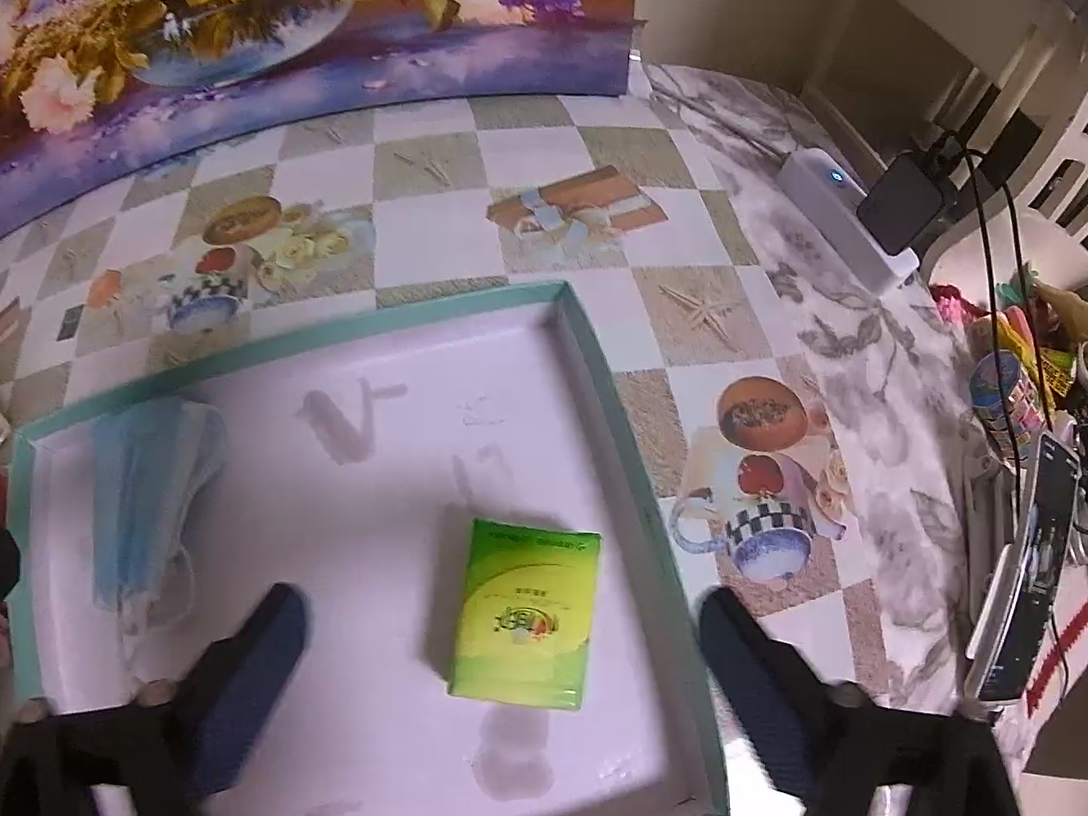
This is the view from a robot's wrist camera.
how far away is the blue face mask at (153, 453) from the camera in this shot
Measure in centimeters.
~17.9 cm.
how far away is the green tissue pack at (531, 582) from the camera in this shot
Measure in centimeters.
~16.7 cm.
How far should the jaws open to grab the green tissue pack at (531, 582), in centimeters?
~4.5 cm.
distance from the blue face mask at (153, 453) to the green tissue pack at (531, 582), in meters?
~0.164 m.
